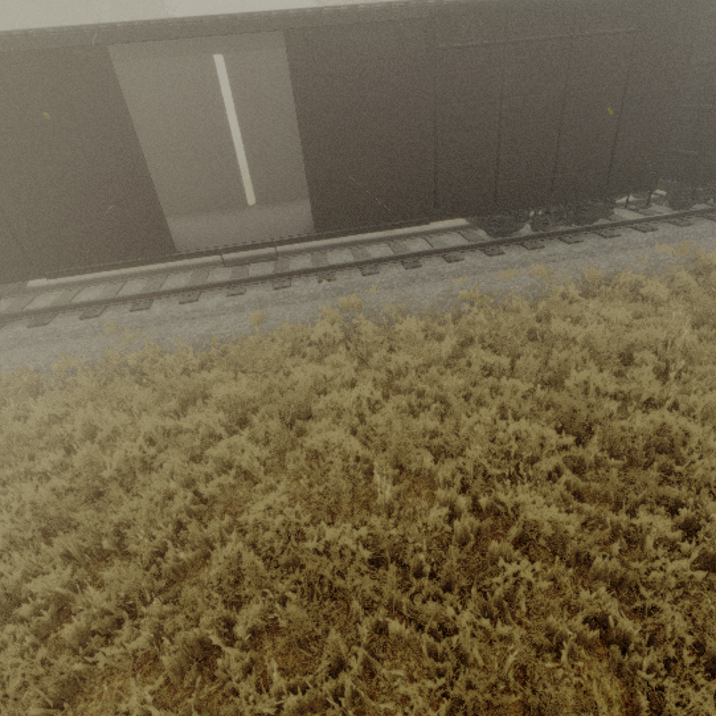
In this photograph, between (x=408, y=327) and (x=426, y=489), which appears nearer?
(x=426, y=489)

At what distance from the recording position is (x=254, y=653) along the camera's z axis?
3840 mm

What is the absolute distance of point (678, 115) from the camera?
9.58 metres

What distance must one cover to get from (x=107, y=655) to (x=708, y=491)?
634 centimetres

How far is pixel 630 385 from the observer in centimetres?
628

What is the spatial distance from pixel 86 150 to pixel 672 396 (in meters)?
10.0

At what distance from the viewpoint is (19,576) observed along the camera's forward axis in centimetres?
466

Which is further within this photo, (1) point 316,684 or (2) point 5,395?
(2) point 5,395

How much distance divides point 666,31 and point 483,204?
14.8 ft

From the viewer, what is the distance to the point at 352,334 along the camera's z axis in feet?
27.8

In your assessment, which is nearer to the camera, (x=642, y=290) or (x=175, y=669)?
(x=175, y=669)

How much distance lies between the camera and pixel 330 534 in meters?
4.35

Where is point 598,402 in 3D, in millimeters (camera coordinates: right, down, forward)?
(3482, 647, 5987)

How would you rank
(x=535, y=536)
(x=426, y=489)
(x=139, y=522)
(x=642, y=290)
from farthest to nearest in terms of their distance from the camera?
(x=642, y=290), (x=426, y=489), (x=139, y=522), (x=535, y=536)

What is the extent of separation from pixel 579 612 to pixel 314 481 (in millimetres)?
3189

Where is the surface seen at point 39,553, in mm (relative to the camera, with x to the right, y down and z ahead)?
(-3492, 2150, 4839)

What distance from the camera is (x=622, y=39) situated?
7736 millimetres

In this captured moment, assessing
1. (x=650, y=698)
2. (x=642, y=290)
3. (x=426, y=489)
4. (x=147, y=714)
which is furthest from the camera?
(x=642, y=290)

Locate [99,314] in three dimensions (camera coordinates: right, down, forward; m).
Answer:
(-5.59, -0.96, 9.41)

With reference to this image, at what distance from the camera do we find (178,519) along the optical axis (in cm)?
529

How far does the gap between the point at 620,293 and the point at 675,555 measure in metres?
5.85

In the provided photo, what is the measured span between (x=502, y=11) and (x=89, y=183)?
786 cm

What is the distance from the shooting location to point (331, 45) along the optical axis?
709 centimetres
